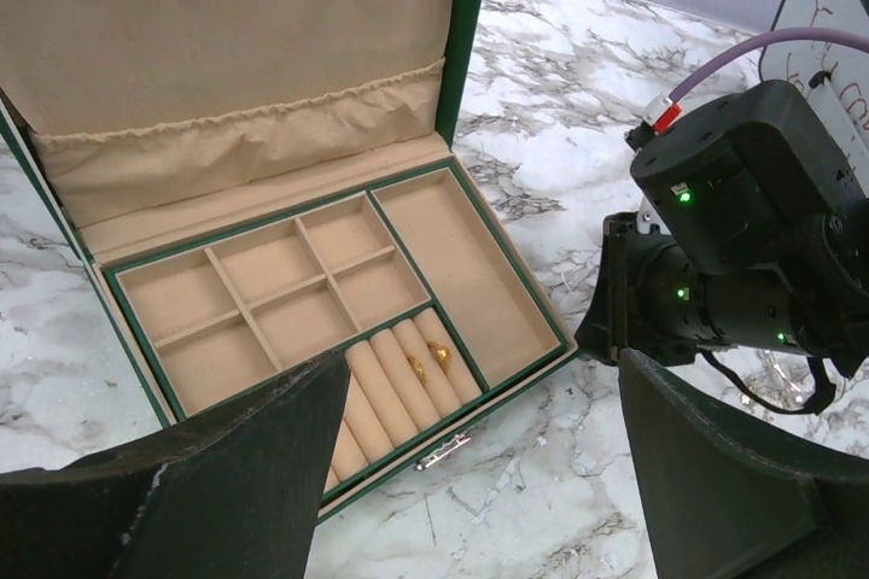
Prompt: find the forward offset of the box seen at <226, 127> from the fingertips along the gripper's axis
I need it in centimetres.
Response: approx. 15.8 centimetres

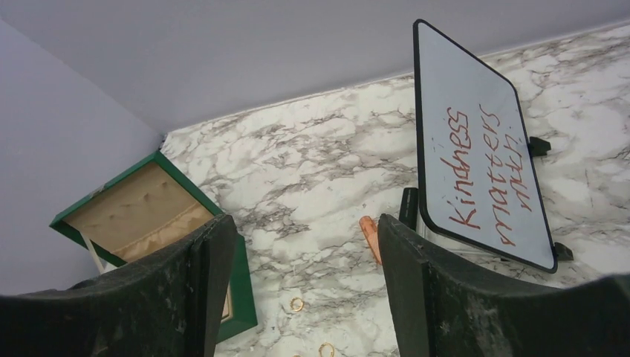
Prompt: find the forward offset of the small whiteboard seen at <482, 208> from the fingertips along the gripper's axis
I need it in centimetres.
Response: approx. 11.0 centimetres

